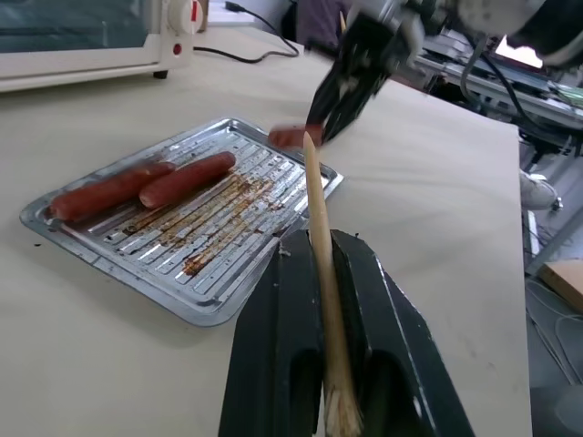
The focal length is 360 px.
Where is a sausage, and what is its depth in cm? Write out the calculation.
Position in the image: (170, 188)
Edges: (182, 167), (193, 189)
Size in the image = √((193 - 182)² + (189 - 167)²) = 25 px
Physical size ≈ 1.7 cm
Depth = focal length · physical size / size in the image = 360 · 1.7 / 25 = 24.5 cm
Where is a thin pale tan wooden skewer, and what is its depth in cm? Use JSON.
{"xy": [342, 422], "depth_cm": 6.1}
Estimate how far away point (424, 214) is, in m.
0.343
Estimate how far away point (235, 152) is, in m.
0.336
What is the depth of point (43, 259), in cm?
19.1
